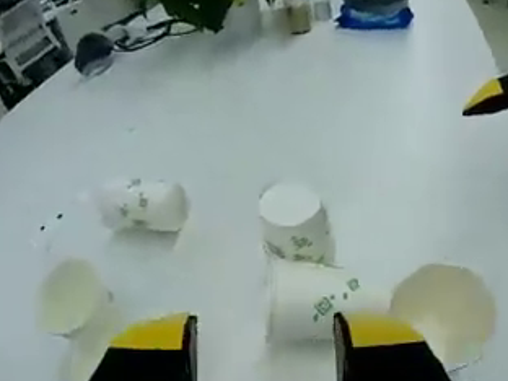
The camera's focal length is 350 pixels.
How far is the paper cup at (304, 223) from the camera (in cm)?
28.2
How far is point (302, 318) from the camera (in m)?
0.223
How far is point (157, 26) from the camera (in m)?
1.034
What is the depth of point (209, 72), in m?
0.694
